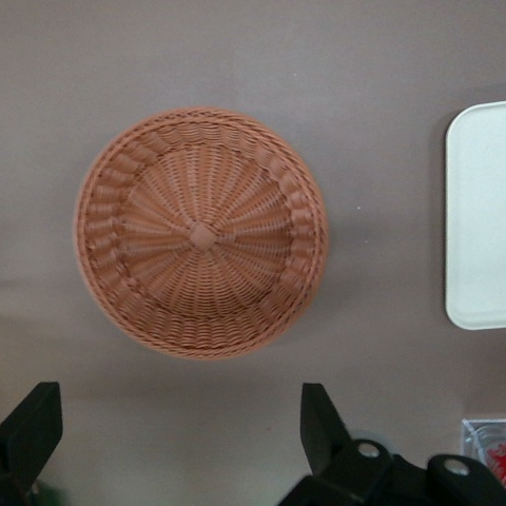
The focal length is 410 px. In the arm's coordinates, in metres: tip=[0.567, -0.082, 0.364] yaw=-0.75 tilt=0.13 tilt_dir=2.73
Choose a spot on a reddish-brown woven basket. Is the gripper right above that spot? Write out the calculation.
Reddish-brown woven basket: pixel (201, 216)
Where the gripper would land: (237, 241)
Offset right in the image ~ -0.045 m
Offset up in the image ~ 0.031 m
Image right, in the arm's axes = (cos(yaw), sin(yaw)) = (cos(-0.75), sin(-0.75)) = (0.732, -0.682)
Image up, in the arm's axes = (-sin(yaw), cos(yaw)) = (0.682, 0.732)
Move = offset right * image right + offset up * image up = -0.045 * (0.732, -0.682) + 0.031 * (0.682, 0.732) = (-0.012, 0.053) m
New position = tip + move = (0.567, -0.082) + (-0.012, 0.053) = (0.555, -0.029) m
Length of the move = sqrt((-0.012)**2 + 0.053**2) = 0.054 m
Lined up (within 0.02 m)? 0.054 >= 0.02, so no
